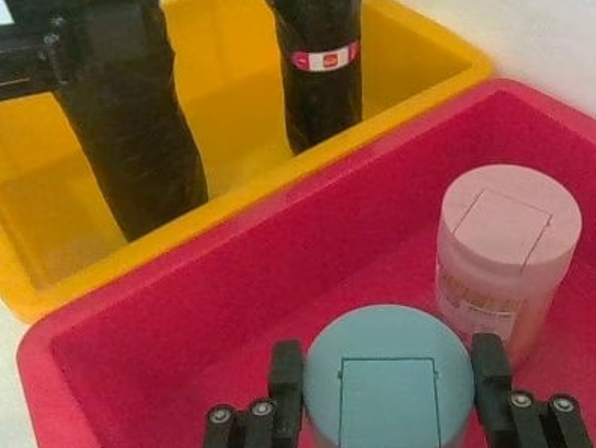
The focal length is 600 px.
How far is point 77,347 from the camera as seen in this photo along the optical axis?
0.697 feet

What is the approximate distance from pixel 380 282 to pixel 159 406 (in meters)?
0.11

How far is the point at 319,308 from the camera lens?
278 millimetres

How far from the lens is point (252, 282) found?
9.79 inches

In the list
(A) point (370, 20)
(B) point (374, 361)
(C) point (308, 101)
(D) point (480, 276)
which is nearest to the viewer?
(B) point (374, 361)

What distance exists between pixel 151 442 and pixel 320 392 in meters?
0.12

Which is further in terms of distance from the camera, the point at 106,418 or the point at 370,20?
the point at 370,20

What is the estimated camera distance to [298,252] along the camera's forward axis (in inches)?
9.99

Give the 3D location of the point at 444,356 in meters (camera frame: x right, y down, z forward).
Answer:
(0.038, 0.034, 0.149)

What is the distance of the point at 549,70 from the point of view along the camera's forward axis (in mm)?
268

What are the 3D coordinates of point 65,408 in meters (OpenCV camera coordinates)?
(-0.069, 0.056, 0.186)

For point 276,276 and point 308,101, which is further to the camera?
point 308,101

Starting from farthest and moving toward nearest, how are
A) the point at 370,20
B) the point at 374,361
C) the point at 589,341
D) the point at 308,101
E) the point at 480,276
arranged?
the point at 370,20, the point at 308,101, the point at 589,341, the point at 480,276, the point at 374,361

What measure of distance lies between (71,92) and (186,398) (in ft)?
0.43

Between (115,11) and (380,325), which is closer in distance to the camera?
(380,325)

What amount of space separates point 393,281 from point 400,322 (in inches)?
5.05

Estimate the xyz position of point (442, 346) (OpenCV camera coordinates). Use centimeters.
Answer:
(3.8, 3.2, 15.1)

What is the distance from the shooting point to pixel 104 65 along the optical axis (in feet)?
0.73

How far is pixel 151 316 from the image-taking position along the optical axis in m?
0.23

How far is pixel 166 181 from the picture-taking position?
0.902ft

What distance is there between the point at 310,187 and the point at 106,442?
0.12m

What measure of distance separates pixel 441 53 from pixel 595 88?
3.31 inches

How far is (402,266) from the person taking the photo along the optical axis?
29.0cm
